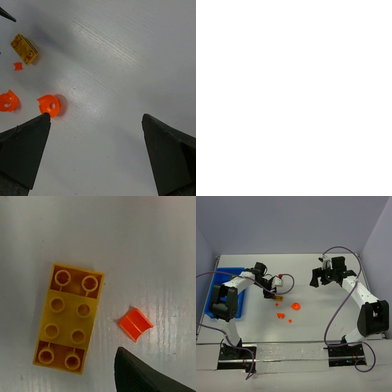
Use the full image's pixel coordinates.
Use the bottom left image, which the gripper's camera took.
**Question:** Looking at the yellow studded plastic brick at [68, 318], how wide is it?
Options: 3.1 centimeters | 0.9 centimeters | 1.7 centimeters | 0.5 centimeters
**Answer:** 3.1 centimeters

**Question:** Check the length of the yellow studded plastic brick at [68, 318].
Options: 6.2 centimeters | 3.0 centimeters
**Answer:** 6.2 centimeters

